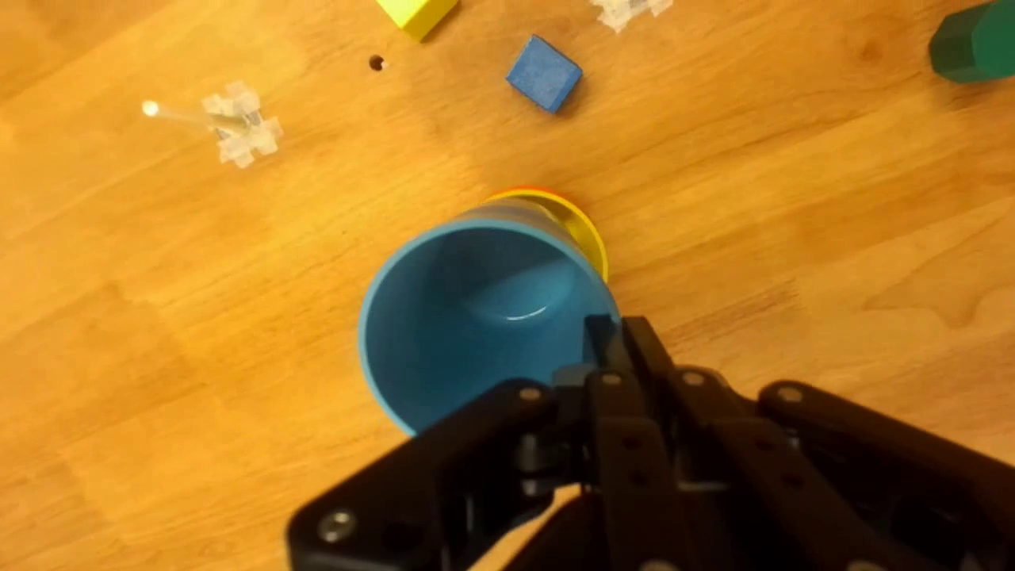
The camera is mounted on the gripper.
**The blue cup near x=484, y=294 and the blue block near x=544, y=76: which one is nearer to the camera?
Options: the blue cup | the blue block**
the blue cup

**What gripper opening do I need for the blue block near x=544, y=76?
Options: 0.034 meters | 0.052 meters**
0.034 meters

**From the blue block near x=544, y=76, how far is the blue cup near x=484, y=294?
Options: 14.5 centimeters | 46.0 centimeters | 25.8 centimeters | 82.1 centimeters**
14.5 centimeters

